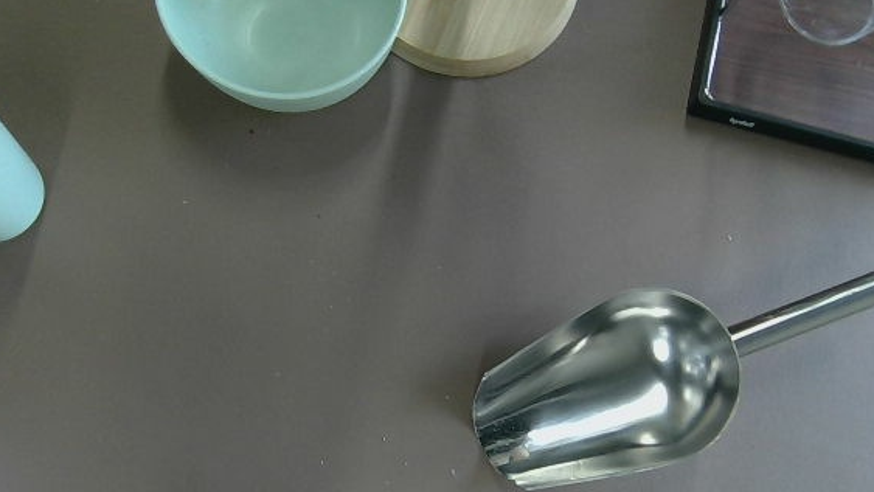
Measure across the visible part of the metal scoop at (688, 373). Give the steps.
Physical span: about 8.9 cm
Edges: (658, 290), (713, 442)
Span in the image = sqrt((713 - 658)^2 + (442 - 290)^2) = 162 px
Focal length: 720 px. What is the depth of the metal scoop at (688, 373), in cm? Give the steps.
Distance from the camera = focal length * physical span / span in the image = 720 * 8.9 / 162 = 39.6 cm
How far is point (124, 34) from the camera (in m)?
0.43
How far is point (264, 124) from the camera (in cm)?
43.3
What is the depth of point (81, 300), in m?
0.41
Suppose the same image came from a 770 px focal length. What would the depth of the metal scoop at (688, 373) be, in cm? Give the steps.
Distance from the camera = focal length * physical span / span in the image = 770 * 8.9 / 162 = 42.3 cm
